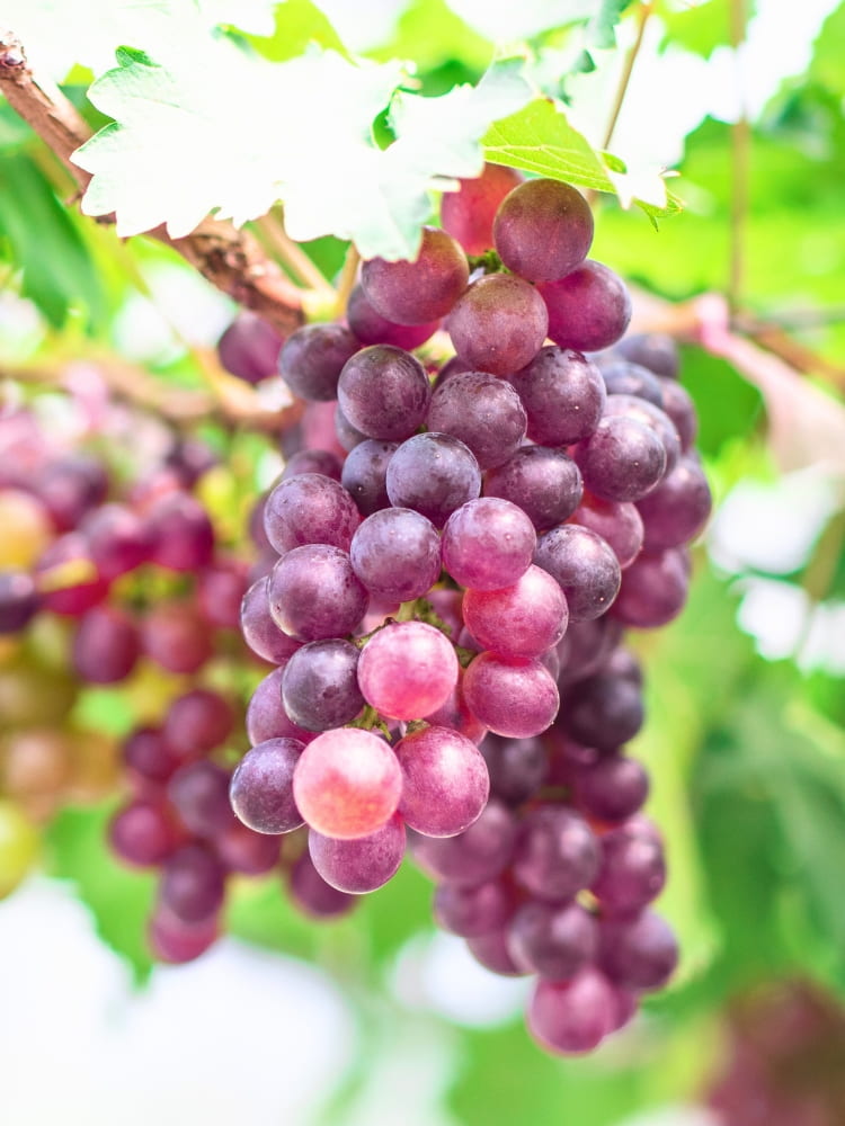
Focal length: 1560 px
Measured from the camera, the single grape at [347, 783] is 11.4 in away.
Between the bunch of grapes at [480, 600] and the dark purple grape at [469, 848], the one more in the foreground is the bunch of grapes.
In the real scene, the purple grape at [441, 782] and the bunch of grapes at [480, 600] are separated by 1.6 in, point to point.
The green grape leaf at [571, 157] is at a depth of 12.7 in.
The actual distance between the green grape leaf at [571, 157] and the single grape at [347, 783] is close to 5.4 in.
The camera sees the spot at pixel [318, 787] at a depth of 11.5 in.
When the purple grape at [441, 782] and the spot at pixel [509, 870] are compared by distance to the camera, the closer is the purple grape at [441, 782].
